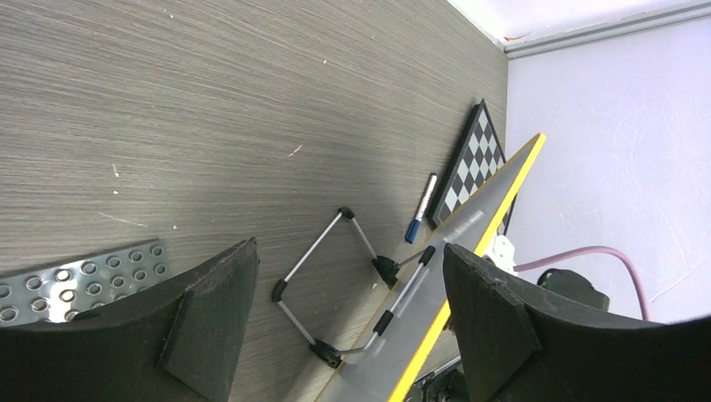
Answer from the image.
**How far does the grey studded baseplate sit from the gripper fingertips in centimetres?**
24.3cm.

